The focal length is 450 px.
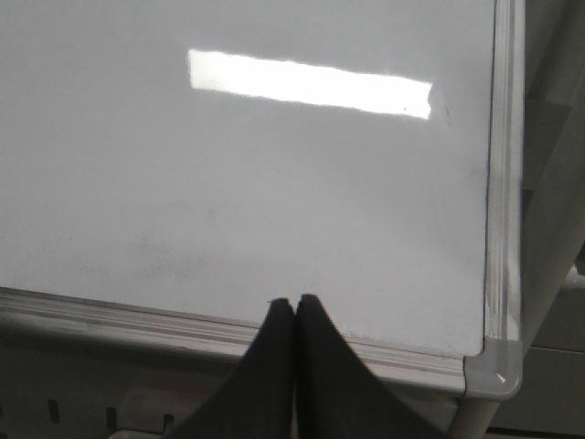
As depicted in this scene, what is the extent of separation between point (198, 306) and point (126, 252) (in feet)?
0.158

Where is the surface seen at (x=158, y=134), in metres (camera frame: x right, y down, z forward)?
(-0.078, -0.043, 0.255)

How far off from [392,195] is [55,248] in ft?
0.605

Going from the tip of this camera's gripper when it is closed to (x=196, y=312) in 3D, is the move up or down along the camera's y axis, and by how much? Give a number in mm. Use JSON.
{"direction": "down", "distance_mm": 21}

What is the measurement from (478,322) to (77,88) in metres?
0.256

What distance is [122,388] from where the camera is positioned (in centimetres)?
26.2

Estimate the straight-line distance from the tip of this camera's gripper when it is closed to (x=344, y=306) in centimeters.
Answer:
12.5

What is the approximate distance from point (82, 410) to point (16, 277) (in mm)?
104

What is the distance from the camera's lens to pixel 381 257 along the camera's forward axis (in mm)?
246

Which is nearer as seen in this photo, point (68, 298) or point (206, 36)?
point (68, 298)

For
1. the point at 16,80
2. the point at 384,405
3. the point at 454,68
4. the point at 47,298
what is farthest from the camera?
the point at 454,68

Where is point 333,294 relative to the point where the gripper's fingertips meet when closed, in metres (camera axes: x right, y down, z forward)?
(0.019, 0.013, 0.123)

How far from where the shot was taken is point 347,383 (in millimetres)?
75

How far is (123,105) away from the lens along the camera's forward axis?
0.843 ft

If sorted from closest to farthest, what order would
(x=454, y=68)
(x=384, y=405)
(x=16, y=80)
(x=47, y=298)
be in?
(x=384, y=405)
(x=47, y=298)
(x=16, y=80)
(x=454, y=68)

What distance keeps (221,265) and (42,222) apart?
97 mm

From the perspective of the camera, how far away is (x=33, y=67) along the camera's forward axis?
257 millimetres

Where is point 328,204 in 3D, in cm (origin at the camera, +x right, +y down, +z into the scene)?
(1.8, -0.3, 25.3)

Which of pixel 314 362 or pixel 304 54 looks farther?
pixel 304 54

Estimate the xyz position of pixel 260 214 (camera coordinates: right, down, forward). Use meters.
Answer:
(-0.020, 0.002, 0.249)

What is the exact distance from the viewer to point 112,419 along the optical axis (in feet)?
0.935

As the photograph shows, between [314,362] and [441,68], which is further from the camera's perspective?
[441,68]

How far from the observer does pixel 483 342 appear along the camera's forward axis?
0.771ft

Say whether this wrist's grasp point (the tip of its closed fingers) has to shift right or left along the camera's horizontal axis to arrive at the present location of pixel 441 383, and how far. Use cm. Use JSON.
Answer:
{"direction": "right", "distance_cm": 7.1}

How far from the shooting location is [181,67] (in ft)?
0.869

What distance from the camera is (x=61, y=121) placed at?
251 millimetres

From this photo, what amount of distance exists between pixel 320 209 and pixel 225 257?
0.059m
